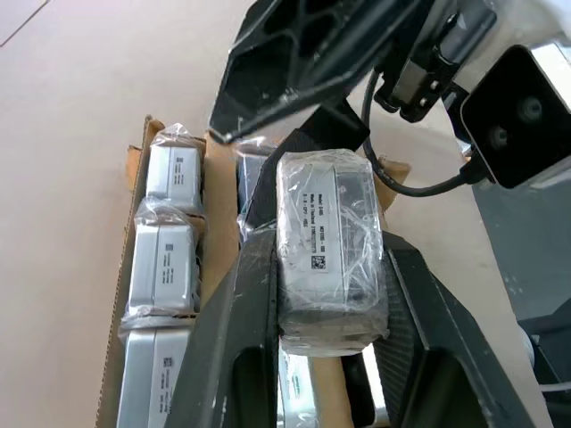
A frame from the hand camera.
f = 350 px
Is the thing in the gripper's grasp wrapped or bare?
Wrapped in clear plastic
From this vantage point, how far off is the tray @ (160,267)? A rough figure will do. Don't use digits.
Sixteen centimetres.
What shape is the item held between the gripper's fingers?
A rectangular block
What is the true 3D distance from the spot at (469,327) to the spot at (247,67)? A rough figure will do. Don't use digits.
Seven centimetres.
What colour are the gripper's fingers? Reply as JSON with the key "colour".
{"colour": "black"}
